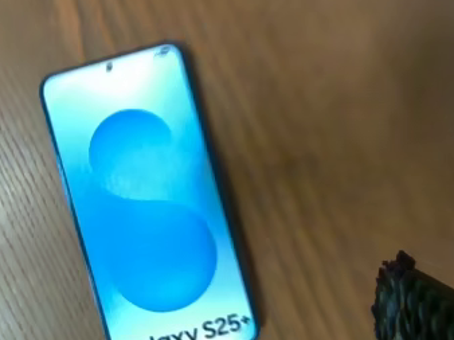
> In which direction and by how much should the end effector translate sideways to align with the phone? Use inches.
left 0.4 inches
> How far ahead of the fingertips is the phone, measured along the gripper's pointing direction? Use inches.
around 4.4 inches
